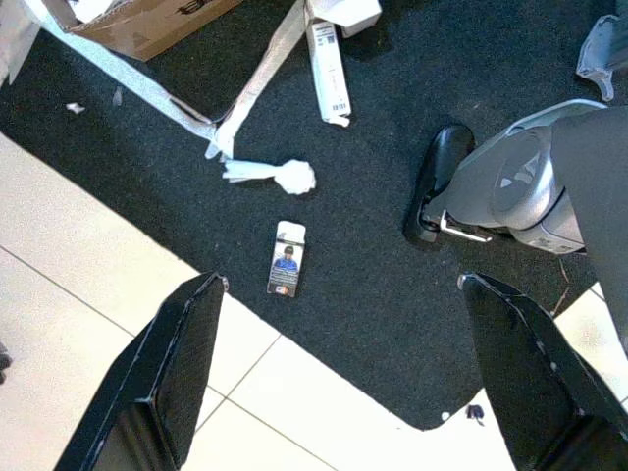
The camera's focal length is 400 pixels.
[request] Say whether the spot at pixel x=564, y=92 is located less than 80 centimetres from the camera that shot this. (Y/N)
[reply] Y.
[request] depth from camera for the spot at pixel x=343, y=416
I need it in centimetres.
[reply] ~73.5 centimetres.
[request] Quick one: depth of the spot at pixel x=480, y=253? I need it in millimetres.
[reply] ~653 millimetres.
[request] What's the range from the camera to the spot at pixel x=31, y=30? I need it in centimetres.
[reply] ~57.9 centimetres.
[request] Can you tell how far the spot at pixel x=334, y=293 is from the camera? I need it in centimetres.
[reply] ~67.3 centimetres.
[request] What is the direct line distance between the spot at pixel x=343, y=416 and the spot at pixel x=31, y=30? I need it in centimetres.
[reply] ~81.5 centimetres.
